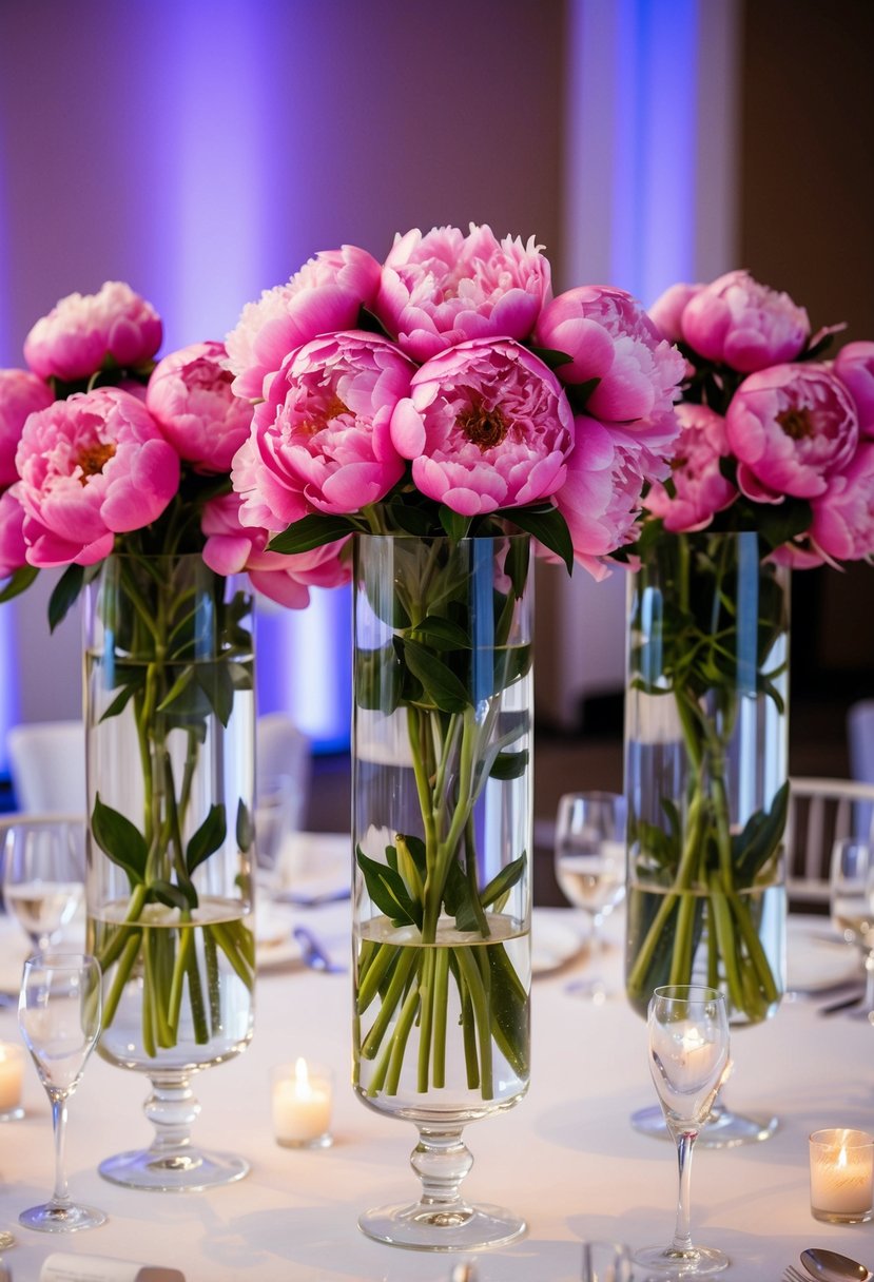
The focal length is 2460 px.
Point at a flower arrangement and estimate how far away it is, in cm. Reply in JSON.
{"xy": [438, 476], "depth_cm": 159.9}
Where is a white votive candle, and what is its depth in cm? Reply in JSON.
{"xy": [302, 1105], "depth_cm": 190.9}
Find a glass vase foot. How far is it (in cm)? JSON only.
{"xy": [442, 1226], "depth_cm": 174.4}
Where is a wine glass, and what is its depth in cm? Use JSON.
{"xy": [685, 1102], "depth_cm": 165.1}
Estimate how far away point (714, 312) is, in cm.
195.0
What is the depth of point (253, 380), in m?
1.695
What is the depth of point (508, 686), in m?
1.711
